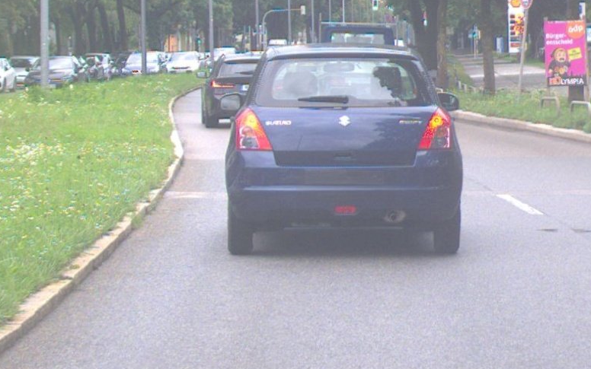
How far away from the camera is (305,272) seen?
56.7 ft

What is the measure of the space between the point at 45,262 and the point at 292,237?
266cm

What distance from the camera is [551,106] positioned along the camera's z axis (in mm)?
50256

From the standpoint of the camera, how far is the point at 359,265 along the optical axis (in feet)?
58.0

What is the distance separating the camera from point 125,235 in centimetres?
1884

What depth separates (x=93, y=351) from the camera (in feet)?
43.0

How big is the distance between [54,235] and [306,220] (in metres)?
1.77

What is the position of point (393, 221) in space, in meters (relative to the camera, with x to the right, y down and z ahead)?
(0.65, 0.24, 17.46)

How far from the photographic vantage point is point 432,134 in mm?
17643

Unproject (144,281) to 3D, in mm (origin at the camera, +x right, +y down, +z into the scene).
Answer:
(-964, 617, 16801)

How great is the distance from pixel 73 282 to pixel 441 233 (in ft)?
11.2

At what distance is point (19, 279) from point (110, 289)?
136cm

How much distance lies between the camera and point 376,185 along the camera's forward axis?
1750cm

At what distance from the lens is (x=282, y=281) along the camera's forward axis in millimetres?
16667

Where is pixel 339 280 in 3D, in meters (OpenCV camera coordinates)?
(0.28, 0.62, 16.94)

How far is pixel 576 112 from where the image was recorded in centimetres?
4652
